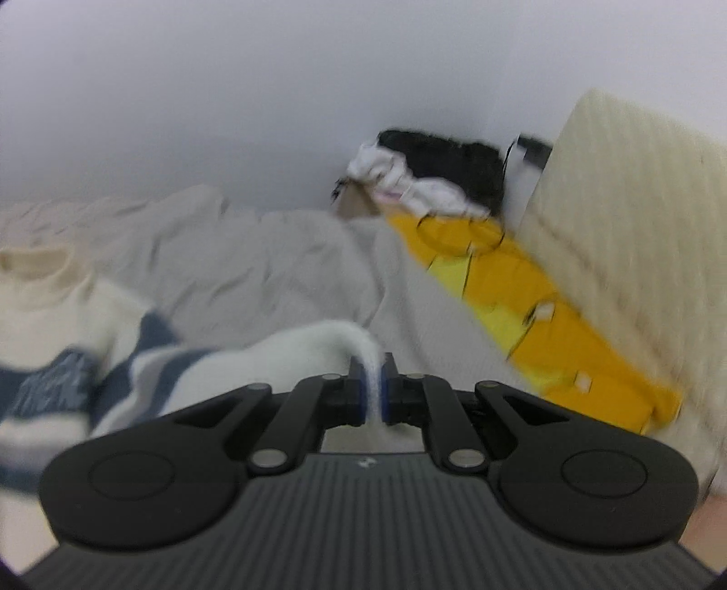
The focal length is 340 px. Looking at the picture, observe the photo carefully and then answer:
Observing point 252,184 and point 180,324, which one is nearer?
point 180,324

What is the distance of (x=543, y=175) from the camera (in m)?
0.756

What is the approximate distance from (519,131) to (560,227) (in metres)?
0.564

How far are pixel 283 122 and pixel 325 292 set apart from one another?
0.772m

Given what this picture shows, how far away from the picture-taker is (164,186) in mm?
972

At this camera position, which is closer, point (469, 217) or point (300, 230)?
point (300, 230)

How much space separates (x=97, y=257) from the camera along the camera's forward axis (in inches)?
14.95

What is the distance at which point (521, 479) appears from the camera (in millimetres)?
47

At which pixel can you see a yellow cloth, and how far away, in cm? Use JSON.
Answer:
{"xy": [536, 327], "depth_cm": 47.0}

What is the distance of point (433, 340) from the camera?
0.410 m

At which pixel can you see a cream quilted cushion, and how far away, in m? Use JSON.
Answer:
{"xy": [636, 236], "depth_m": 0.480}

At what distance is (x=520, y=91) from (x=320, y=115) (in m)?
0.745

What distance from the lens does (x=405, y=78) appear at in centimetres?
99.8

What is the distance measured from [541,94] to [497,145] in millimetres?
279

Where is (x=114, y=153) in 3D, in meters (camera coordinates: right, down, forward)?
(-0.864, -0.451, 0.835)

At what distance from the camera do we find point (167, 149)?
0.906 meters

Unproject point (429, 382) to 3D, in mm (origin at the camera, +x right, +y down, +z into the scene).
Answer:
(18, 29, 95)

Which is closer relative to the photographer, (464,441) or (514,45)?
(464,441)

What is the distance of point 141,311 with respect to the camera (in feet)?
1.170
